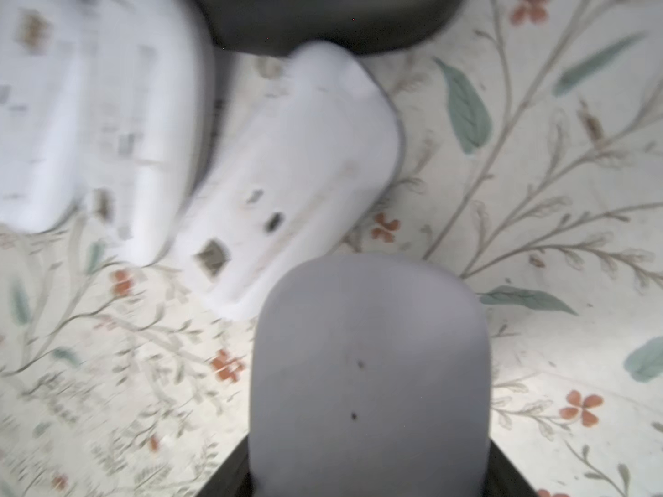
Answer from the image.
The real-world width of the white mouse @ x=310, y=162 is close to 5.5 centimeters.
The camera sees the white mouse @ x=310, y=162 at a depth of 10.8 centimeters.
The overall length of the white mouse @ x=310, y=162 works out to 10.9 centimeters.
